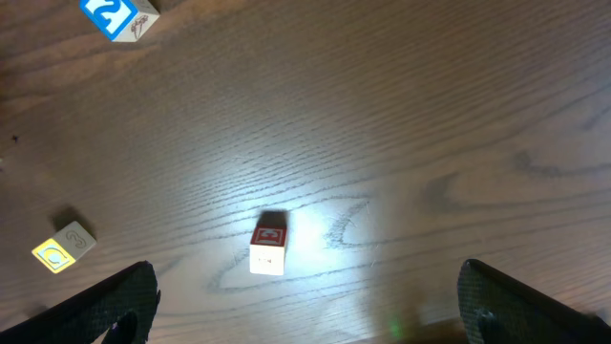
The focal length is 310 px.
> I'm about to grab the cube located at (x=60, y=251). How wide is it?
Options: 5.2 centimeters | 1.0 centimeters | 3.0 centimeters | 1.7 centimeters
3.0 centimeters
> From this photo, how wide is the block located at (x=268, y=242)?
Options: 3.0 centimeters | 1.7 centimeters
3.0 centimeters
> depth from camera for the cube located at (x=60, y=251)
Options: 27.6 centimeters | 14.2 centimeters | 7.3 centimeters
27.6 centimeters
